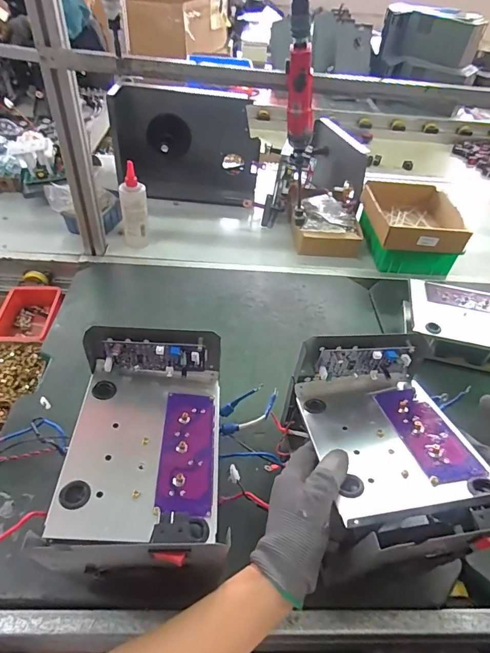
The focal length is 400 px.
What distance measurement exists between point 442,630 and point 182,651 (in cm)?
29.8

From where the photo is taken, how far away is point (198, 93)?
95.4 cm

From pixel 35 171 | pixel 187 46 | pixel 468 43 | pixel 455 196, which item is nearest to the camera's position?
pixel 35 171

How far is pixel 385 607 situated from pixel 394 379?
10.08 inches

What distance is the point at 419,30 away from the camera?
5.585 feet

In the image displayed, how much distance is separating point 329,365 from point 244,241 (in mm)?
579

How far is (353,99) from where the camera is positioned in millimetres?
1741

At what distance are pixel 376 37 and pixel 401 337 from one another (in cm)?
188.4

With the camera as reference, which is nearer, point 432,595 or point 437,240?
point 432,595

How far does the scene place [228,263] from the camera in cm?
88.8

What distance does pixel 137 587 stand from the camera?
0.423 meters

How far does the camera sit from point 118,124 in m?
0.924

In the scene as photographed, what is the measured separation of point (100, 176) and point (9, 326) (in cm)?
53.1

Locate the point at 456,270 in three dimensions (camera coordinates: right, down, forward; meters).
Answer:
(0.601, -0.158, 1.146)

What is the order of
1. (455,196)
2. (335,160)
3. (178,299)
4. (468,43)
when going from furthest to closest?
(468,43), (455,196), (335,160), (178,299)

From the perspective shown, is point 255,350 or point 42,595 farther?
point 255,350

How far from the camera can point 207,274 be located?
835mm

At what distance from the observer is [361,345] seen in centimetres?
47.3

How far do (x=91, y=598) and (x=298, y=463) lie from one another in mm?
268

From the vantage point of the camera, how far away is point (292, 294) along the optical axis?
0.808 m

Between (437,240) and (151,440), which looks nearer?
(151,440)

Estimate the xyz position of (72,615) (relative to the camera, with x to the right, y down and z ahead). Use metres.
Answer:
(-0.181, 0.303, 0.422)

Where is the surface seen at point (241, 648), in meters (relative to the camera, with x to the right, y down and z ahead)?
(-0.003, 0.263, 0.330)
